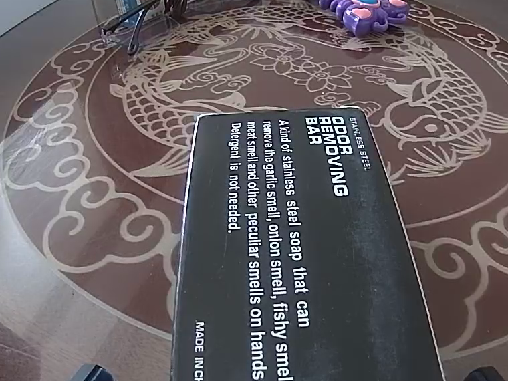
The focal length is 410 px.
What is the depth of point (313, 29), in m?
0.247
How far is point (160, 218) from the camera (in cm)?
15.2
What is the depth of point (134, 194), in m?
0.159
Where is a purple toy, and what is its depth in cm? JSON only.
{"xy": [365, 13], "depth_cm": 22.8}
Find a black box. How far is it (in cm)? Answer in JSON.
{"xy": [305, 339], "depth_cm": 9.1}
